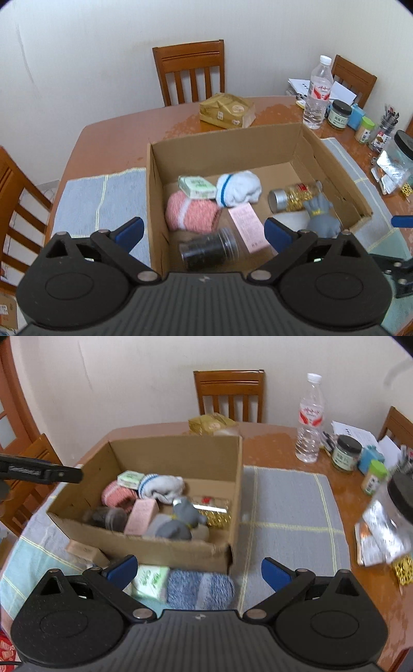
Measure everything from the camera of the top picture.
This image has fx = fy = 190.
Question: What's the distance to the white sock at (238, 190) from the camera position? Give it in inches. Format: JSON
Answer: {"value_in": 11.7}

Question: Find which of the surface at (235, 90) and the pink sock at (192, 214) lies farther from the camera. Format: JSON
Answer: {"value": "surface at (235, 90)"}

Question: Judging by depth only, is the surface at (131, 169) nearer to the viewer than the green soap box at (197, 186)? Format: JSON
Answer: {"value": false}

